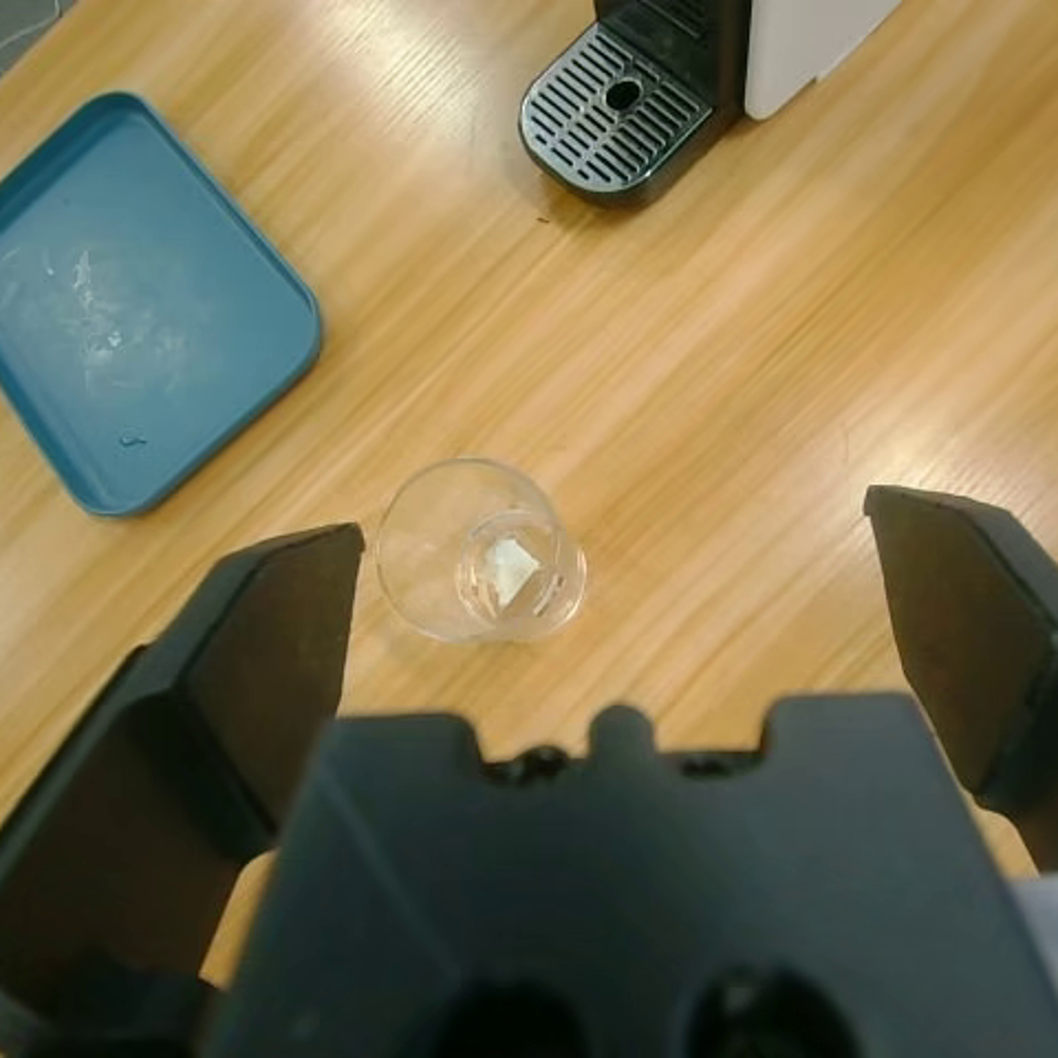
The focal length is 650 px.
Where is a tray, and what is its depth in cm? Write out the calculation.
Location: (117, 298)
Edges: (11, 402), (235, 203)
Apparent size = √((235 − 11)² + (402 − 203)²) = 300 px
Real size ≈ 17.1 cm
Depth = focal length × real size / apparent size = 650 × 17.1 / 300 = 37.1 cm
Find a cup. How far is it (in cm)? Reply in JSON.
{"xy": [483, 549], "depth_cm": 33.1}
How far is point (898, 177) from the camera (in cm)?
33.1
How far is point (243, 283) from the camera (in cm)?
36.6
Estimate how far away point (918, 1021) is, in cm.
3.8
